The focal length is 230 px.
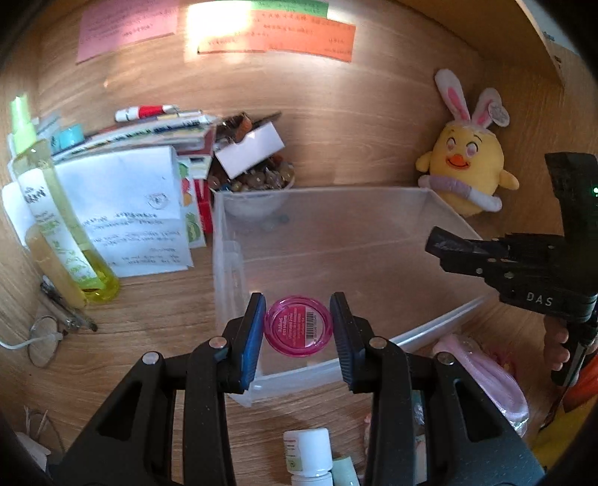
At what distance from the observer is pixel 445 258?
0.16 metres

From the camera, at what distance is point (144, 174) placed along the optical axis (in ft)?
0.44

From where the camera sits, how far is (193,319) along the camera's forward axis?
182mm

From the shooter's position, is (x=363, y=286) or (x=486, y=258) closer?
(x=486, y=258)

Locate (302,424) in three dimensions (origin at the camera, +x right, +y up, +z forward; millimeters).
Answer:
(2, -130, 127)

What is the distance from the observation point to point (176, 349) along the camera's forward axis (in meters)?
0.16

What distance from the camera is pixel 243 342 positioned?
76 mm

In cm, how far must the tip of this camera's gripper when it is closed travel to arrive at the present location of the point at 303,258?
11.8

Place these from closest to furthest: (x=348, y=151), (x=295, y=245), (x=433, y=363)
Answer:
(x=433, y=363) < (x=295, y=245) < (x=348, y=151)

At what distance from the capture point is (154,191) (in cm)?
14.6

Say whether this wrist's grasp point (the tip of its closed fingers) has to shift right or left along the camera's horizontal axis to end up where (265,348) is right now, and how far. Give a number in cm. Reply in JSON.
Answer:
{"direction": "left", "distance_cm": 2.7}

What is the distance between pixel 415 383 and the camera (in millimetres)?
60

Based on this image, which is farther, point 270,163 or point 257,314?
point 270,163

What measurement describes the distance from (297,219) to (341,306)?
0.466 feet

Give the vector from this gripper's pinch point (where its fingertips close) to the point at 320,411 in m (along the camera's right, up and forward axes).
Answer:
(0.016, -0.089, 0.005)

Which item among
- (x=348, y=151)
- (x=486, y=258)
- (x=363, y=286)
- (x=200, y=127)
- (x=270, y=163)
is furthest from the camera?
(x=348, y=151)

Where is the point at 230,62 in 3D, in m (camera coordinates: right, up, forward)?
(-0.085, 0.222, 0.210)

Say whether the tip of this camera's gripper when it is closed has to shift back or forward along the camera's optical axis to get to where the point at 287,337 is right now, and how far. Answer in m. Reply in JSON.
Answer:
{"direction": "back", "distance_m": 0.032}

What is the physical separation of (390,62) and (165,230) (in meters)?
0.38

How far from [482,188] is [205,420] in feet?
1.41

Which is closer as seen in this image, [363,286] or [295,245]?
[363,286]

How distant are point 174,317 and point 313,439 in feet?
0.50

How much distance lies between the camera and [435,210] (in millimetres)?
251

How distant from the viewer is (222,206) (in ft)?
0.61

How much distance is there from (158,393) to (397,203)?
275 millimetres

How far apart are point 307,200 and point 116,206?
0.577 feet

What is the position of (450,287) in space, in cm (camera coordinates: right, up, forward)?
(18.3, -5.4, 23.2)
